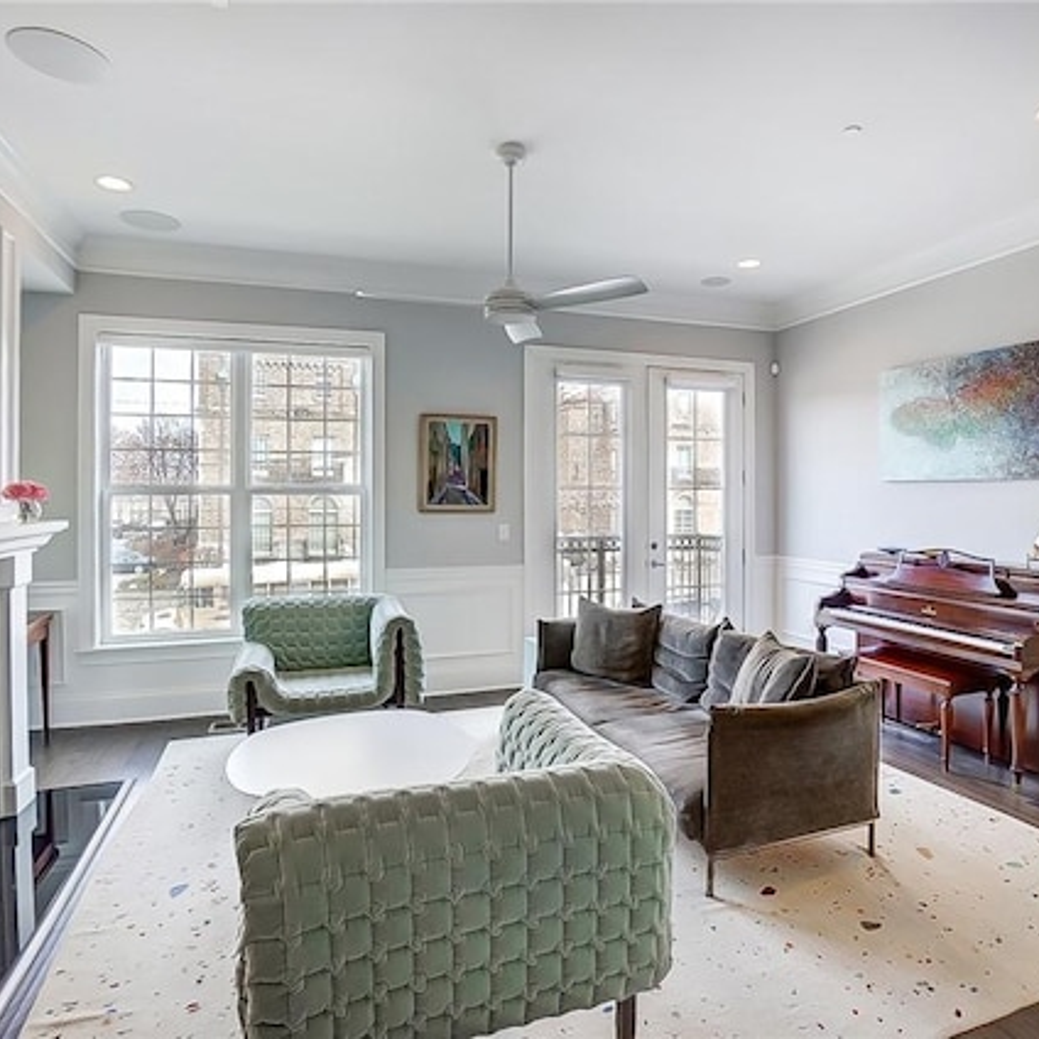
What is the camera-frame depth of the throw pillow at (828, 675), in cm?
286.3
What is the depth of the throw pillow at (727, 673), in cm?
345.1
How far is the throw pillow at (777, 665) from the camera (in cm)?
292.6
